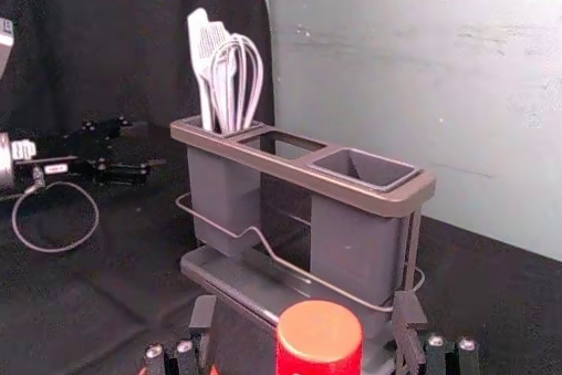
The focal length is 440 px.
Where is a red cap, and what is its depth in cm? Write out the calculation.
Pixel: (319, 333)
Endpoints: (276, 348), (360, 350)
Apparent size = √((360 − 276)² + (350 − 348)²) = 84 px
Actual size ≈ 2.7 cm
Distance = focal length × actual size / apparent size = 440 × 2.7 / 84 = 14.1 cm
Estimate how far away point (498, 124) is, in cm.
75.4
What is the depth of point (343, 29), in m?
0.91
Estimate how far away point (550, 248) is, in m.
0.75
